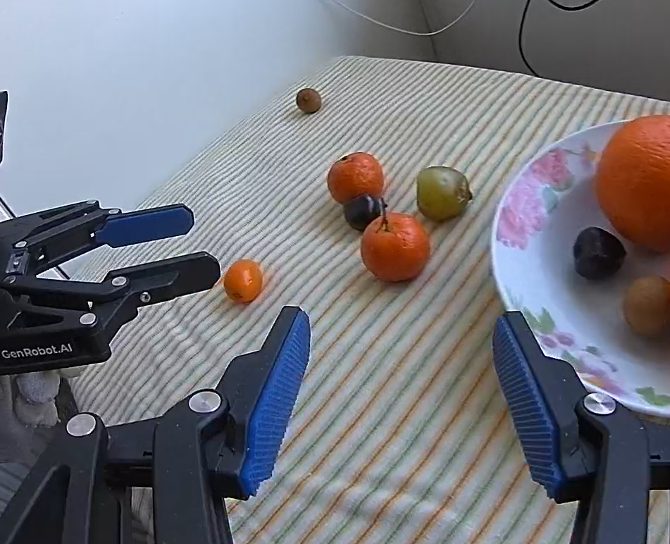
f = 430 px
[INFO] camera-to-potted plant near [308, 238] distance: No potted plant visible
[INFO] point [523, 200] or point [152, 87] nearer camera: Point [523, 200]
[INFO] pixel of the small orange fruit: [242, 280]
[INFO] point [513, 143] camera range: 0.275 metres
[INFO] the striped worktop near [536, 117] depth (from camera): 0.284 metres
